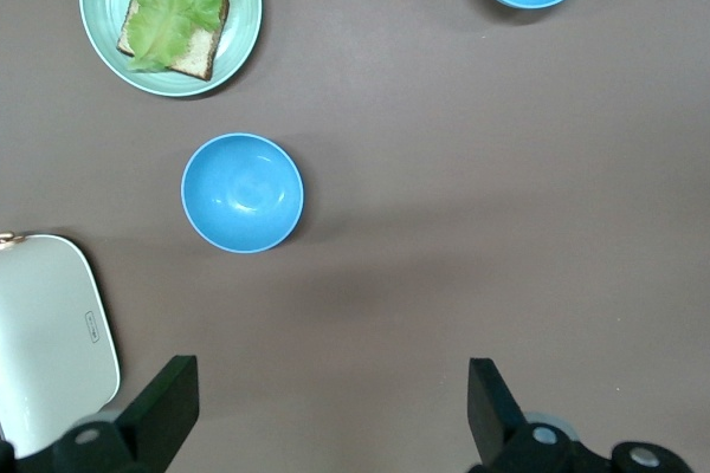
Prompt: What is the forward (approach-axis) distance from the jaw tips to the white appliance at (x=42, y=355), in cm?
Response: 28.5 centimeters

Prompt: Tell me the sideways offset of the white appliance at (x=42, y=355) relative to the end effector. Measure in cm.
Response: 31.7 centimeters to the left

